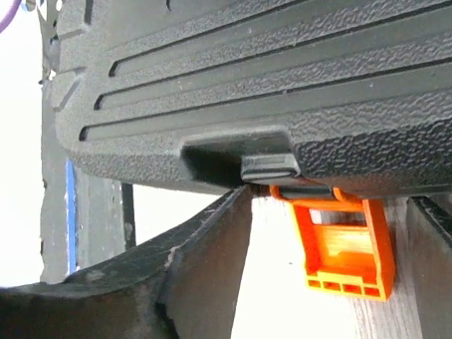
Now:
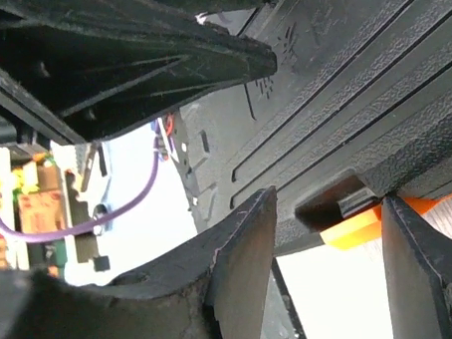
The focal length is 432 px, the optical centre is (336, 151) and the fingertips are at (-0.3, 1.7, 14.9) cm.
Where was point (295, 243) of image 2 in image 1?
[165, 183]
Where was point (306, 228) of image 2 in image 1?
[189, 174]
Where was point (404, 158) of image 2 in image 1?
[364, 146]
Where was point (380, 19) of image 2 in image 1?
out of view
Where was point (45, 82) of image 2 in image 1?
out of view
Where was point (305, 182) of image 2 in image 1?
[210, 119]
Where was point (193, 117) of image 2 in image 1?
out of view
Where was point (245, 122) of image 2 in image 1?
[154, 7]
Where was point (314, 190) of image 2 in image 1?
[219, 134]
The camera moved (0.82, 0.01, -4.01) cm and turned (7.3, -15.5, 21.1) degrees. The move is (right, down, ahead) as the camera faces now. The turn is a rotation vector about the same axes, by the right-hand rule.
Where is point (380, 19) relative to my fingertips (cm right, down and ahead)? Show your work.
In image 1: out of view, so can't triangulate
Estimated depth ≈ 13.4 cm
Right of the camera = (x - centre x) * depth / focal length = (380 - 336) * 13.4 / 432 = 1.4 cm
Down from the camera = (y - centre y) * depth / focal length = (19 - 151) * 13.4 / 432 = -4.1 cm
From the fingertips = (right, down, depth) - fingertips = (1.4, -4.1, 13.4) - (-0.3, 1.7, 14.9) = (1.7, -5.8, -1.5) cm
If I closed now, would that point be between the fingertips? no
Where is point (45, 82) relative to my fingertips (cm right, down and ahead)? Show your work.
In image 1: out of view, so can't triangulate
Estimated depth ≈ 13.5 cm
Right of the camera = (x - centre x) * depth / focal length = (45 - 336) * 13.5 / 432 = -9.1 cm
Down from the camera = (y - centre y) * depth / focal length = (82 - 151) * 13.5 / 432 = -2.2 cm
From the fingertips = (right, down, depth) - fingertips = (-9.1, -2.2, 13.5) - (-0.3, 1.7, 14.9) = (-8.8, -3.9, -1.4) cm
If I closed now, would that point be between the fingertips? no
